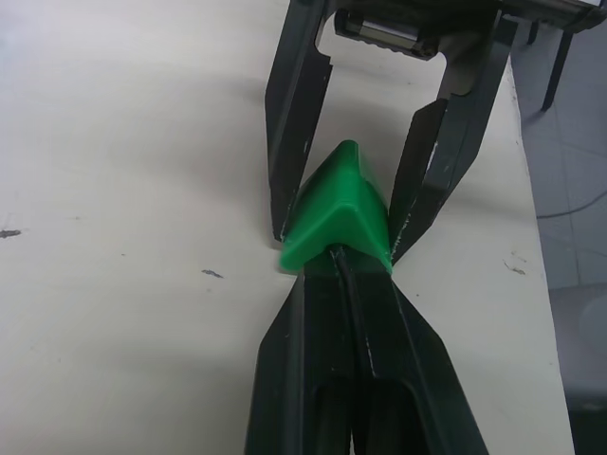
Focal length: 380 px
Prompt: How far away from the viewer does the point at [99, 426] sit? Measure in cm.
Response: 8.5 centimetres

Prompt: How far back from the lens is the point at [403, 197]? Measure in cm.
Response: 10.6 centimetres

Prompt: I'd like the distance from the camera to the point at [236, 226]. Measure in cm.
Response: 11.9 centimetres

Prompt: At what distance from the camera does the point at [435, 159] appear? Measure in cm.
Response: 9.7 centimetres

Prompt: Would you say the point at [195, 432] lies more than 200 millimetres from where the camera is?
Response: no

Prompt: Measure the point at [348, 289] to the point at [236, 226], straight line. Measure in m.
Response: 0.053 metres

